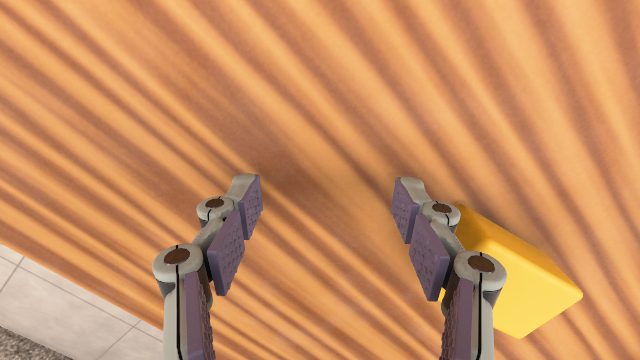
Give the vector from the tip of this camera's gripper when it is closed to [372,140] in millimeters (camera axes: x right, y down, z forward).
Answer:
(25, -35, 14)

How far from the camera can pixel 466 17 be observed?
126 mm

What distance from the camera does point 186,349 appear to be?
66mm

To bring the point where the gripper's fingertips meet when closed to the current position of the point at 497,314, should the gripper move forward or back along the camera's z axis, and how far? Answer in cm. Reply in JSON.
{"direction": "forward", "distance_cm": 2.0}

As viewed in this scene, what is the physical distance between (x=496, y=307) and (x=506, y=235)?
4.1 centimetres

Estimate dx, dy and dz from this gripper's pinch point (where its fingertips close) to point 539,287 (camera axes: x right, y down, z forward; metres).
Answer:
(0.114, 0.044, 0.010)

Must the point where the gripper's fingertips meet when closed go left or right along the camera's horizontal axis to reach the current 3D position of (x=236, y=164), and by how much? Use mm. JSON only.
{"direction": "left", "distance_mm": 52}

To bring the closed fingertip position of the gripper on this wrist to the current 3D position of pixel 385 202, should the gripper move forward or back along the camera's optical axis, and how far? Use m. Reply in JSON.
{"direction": "forward", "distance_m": 0.032}

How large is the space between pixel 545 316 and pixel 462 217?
74 millimetres

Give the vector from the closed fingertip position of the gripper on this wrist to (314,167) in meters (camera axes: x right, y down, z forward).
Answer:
(-0.007, -0.021, 0.022)

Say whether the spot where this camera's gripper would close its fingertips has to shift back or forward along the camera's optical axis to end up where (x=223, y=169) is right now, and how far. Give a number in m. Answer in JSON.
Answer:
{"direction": "forward", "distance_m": 0.024}

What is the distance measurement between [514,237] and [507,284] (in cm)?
3.5

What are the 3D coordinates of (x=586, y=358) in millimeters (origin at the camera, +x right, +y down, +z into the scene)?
(228, 153, 238)

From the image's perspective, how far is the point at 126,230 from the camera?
186mm

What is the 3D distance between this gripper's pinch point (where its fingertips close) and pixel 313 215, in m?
0.039

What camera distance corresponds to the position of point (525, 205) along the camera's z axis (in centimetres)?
17.0

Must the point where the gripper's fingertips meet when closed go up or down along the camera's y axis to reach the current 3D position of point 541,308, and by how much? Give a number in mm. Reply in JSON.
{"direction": "down", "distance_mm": 59}

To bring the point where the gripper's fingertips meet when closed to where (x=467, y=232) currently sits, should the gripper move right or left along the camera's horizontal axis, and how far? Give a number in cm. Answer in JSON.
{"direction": "right", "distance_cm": 7.6}

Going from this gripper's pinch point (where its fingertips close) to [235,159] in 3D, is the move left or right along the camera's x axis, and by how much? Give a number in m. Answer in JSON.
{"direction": "left", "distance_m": 0.052}

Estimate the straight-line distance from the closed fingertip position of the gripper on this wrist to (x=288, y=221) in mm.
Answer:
49
